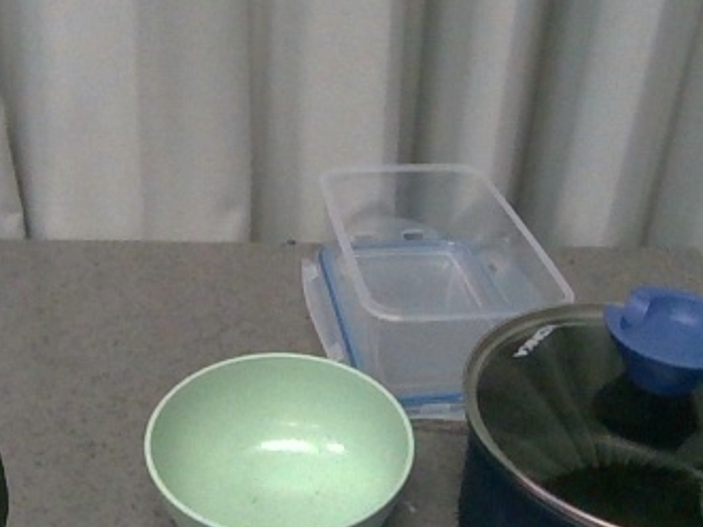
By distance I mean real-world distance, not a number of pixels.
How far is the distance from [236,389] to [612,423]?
196 millimetres

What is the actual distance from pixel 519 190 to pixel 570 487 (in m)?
0.428

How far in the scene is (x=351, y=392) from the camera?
469mm

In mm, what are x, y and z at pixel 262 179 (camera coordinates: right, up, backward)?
(-75, 69, -701)

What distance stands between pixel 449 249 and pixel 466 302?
7.3 centimetres

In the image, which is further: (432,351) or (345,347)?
(345,347)

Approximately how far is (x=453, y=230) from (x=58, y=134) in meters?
0.329

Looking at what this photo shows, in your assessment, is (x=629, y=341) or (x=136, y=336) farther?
(x=136, y=336)

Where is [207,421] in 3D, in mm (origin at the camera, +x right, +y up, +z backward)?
(-79, -86, -455)

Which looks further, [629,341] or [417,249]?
[417,249]

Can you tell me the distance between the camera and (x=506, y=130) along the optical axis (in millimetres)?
693

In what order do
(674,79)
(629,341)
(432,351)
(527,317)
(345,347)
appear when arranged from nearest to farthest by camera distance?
1. (629,341)
2. (527,317)
3. (432,351)
4. (345,347)
5. (674,79)

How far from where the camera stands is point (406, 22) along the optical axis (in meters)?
0.652

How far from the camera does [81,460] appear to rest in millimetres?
474

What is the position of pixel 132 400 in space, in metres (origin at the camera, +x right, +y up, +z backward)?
(-0.138, -0.086, -0.522)

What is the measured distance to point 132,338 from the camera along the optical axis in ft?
1.902

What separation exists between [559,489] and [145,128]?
428 millimetres

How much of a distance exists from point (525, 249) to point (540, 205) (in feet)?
0.573

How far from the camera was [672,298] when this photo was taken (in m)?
0.394

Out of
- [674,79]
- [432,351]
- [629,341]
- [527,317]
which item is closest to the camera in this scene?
[629,341]

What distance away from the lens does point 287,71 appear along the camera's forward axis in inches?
25.85

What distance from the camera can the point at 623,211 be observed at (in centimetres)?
74.1

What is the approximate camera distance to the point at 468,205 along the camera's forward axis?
2.311ft
